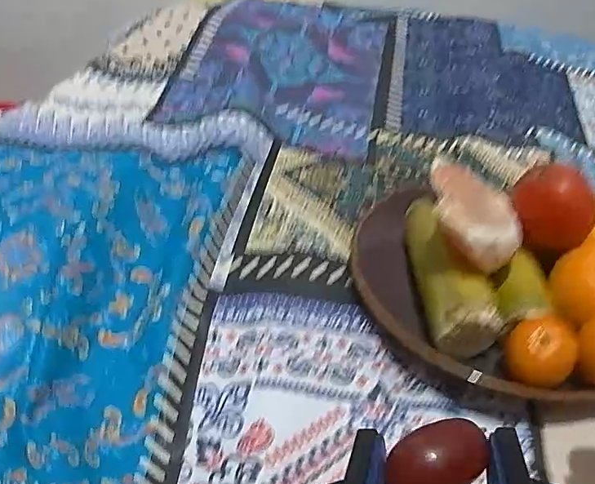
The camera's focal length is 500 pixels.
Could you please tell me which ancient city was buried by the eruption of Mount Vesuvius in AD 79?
Pompeii

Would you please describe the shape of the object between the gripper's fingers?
Oval, like an egg

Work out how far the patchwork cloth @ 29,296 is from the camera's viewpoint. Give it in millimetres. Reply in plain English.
The range from the camera to the patchwork cloth @ 29,296 is 240 millimeters.

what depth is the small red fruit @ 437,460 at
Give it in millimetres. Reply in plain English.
In camera coordinates, the small red fruit @ 437,460 has a depth of 108 millimeters.

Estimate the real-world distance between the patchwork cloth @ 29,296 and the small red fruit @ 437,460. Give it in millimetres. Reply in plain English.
The vector from the patchwork cloth @ 29,296 to the small red fruit @ 437,460 has a length of 222 millimeters.

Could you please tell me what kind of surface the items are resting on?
A patterned patchwork cloth

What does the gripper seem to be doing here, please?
It seems to be holding a dark red, fruit-like object near a plate of produce.

